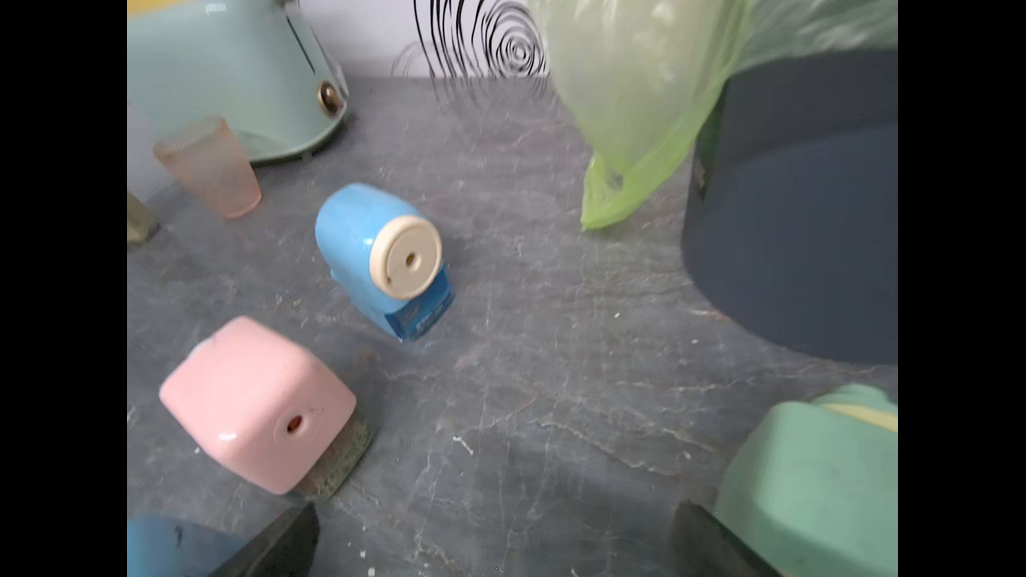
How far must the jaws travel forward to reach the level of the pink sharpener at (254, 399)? About 62mm.
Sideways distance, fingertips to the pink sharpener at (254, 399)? Left by 103mm.
